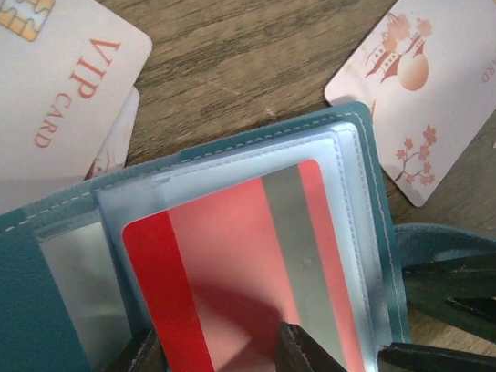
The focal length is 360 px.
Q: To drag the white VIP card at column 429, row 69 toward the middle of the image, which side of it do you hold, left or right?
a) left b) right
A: a) left
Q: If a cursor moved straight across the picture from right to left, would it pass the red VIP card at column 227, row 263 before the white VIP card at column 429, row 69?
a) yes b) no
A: b) no
